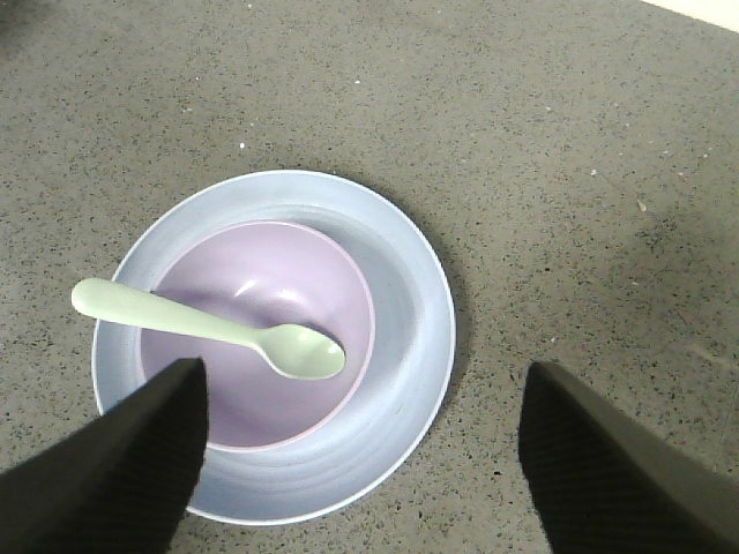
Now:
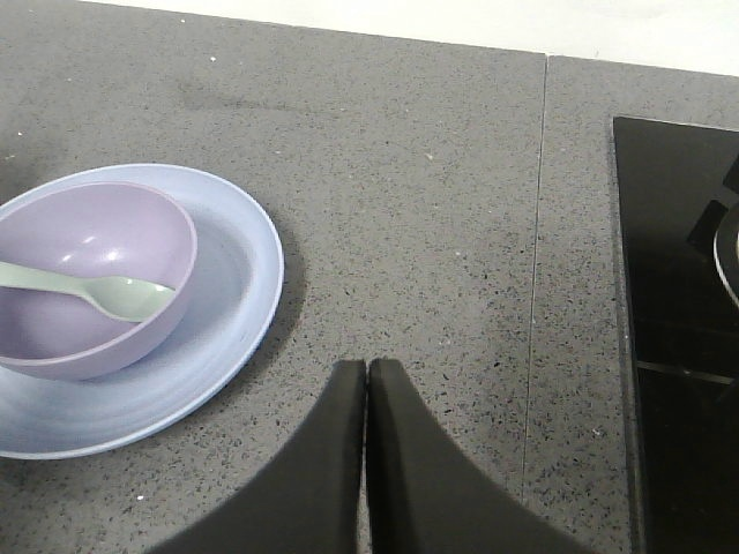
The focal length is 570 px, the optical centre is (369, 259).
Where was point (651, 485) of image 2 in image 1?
out of view
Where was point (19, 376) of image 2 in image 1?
hidden
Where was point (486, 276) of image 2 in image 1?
[677, 400]
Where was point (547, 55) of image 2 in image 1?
out of view
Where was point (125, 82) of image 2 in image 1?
[308, 21]
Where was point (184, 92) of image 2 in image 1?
[370, 49]
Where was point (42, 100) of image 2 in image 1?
[221, 33]
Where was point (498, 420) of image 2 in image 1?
out of view
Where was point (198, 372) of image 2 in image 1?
[355, 447]
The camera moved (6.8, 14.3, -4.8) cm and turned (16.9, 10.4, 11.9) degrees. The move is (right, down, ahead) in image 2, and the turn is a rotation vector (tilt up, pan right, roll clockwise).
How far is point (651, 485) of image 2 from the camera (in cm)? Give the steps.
In image 1: out of view, so can't triangulate
Depth by eye ≈ 29.8 cm
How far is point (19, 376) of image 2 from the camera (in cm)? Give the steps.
In image 1: hidden, so can't triangulate
Depth by eye ≈ 33.6 cm
